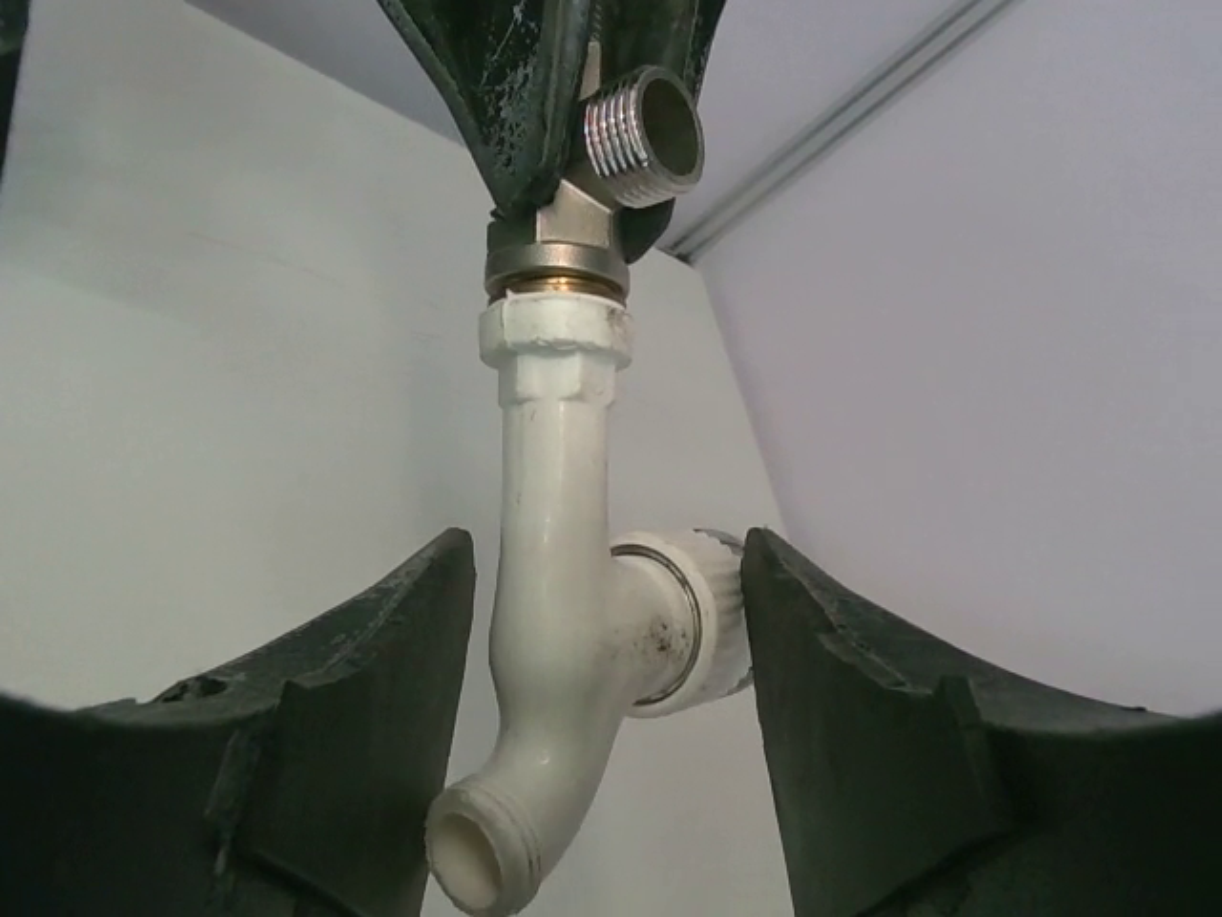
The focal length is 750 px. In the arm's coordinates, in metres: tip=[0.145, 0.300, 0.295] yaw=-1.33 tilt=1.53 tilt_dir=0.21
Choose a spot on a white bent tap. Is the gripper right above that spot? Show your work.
White bent tap: pixel (625, 629)
Going straight down, the gripper lands at: (158, 786)
Offset right in the image ≈ -0.012 m (measured parallel to the ground, though from here the point appears right of the landing spot)
Offset up in the image ≈ -0.026 m (measured parallel to the ground, though from here the point appears above the landing spot)
Image right, in the arm's axes = (cos(yaw), sin(yaw)) = (cos(-1.33), sin(-1.33)) = (0.238, -0.971)
Image up, in the arm's axes = (-sin(yaw), cos(yaw)) = (0.971, 0.238)
Move = offset right × image right + offset up × image up = -0.012 × (0.238, -0.971) + (-0.026) × (0.971, 0.238) = (-0.028, 0.005) m
Goal = tip + move = (0.145, 0.300) + (-0.028, 0.005) = (0.117, 0.305) m
Length of the move = √((-0.028)² + 0.005²) = 0.028 m
Lined up (within 0.02 m)? 0.028 ≥ 0.02, so no
